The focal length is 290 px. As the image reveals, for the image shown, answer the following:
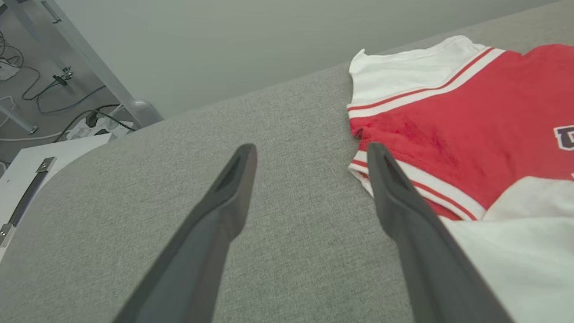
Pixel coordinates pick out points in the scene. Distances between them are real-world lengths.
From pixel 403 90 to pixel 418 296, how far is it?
0.735 ft

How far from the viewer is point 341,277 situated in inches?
7.12

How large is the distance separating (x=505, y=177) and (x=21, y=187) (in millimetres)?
837

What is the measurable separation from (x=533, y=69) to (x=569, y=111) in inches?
1.93

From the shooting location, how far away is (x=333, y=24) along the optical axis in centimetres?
48.6

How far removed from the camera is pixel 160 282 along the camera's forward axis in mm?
64

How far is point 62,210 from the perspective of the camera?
289 mm

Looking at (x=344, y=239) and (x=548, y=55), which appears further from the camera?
(x=548, y=55)

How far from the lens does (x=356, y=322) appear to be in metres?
0.166

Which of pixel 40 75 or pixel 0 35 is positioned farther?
pixel 0 35

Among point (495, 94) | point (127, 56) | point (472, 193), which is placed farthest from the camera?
point (127, 56)

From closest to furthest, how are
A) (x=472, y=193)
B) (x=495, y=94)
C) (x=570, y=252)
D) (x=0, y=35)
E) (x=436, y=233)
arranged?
(x=436, y=233) < (x=570, y=252) < (x=472, y=193) < (x=495, y=94) < (x=0, y=35)

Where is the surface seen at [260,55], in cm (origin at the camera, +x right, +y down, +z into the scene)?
(-4.9, -20.1, 51.9)

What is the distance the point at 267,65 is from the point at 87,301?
17.61 inches

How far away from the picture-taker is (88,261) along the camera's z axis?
0.785 feet

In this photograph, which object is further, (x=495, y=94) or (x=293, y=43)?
(x=293, y=43)

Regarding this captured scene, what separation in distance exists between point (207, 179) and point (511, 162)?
237mm

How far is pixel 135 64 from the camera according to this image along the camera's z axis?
0.503 m

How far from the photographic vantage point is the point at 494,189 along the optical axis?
0.182m

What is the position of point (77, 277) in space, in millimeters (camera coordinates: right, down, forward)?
(-165, 91, 233)

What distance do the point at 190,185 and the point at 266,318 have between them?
128 millimetres

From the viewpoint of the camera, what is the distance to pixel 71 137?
2.974ft

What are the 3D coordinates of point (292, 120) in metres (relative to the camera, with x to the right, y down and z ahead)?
(0.006, -0.040, 0.273)
